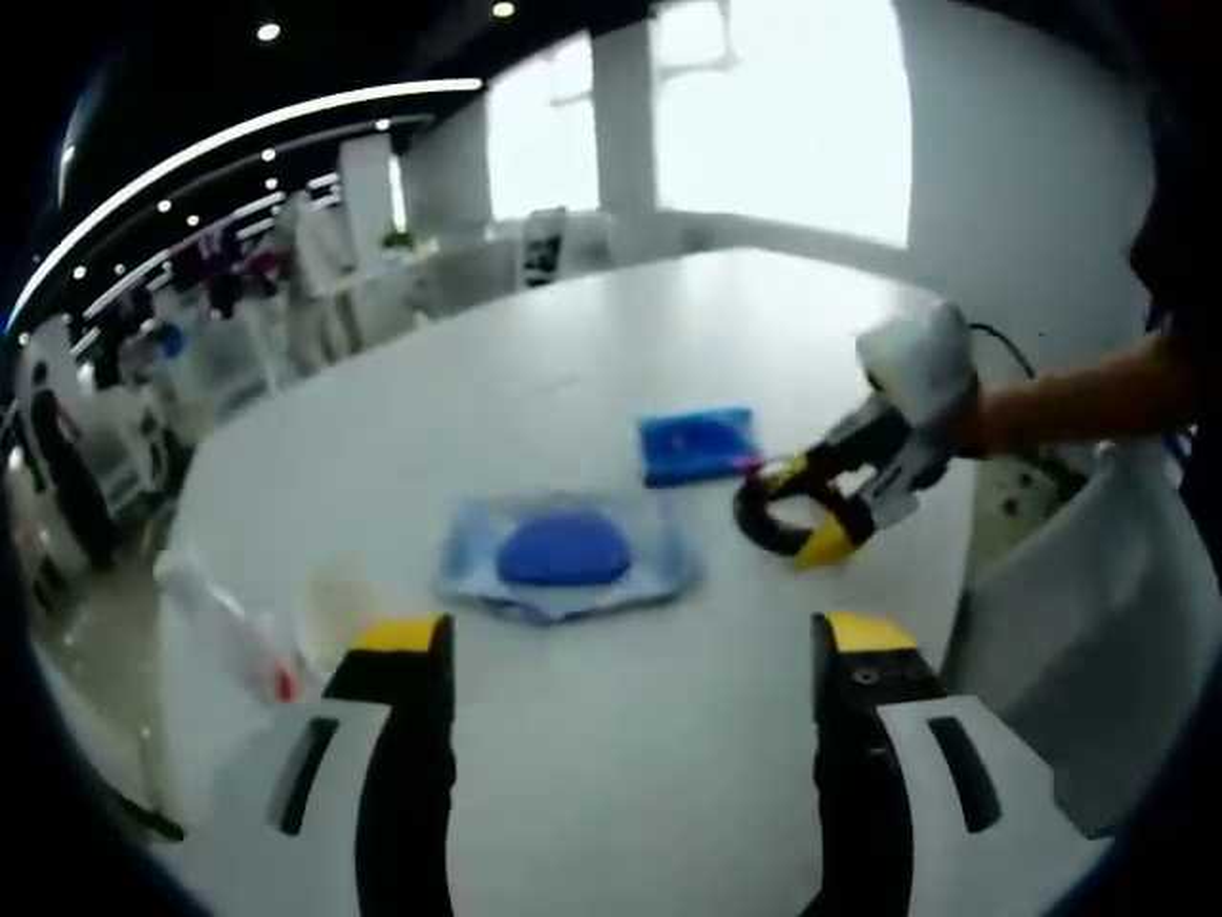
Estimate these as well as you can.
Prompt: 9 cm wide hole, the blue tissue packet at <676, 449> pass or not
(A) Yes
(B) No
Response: A

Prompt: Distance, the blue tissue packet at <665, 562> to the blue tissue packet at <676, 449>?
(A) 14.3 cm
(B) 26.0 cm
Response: A

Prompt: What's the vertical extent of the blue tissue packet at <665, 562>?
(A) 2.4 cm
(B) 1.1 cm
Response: A

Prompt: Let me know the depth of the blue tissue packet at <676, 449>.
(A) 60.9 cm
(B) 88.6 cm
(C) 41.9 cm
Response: C

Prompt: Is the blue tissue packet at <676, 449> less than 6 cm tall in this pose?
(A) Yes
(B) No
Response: A

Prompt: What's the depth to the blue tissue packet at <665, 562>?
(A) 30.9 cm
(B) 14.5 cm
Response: A

